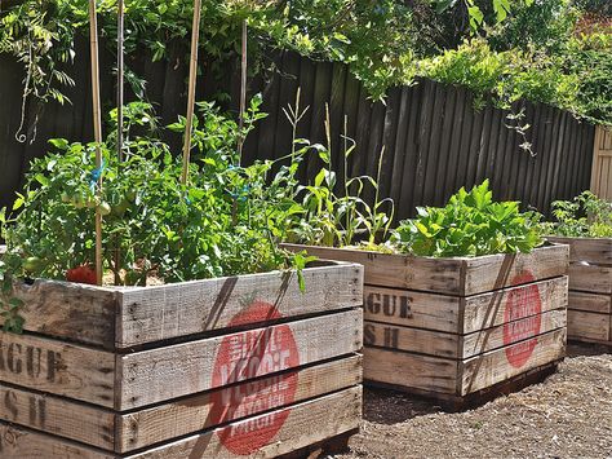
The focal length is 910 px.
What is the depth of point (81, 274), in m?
2.904
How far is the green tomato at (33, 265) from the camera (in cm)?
290.8
